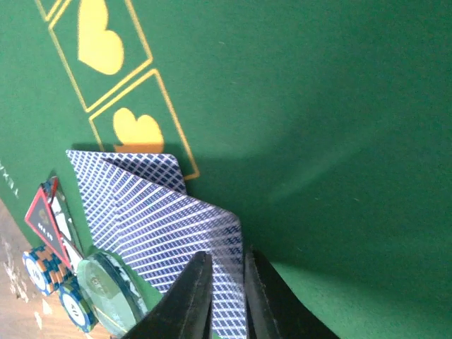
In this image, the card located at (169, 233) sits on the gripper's left.
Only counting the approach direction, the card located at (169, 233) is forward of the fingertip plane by 0.9 in.
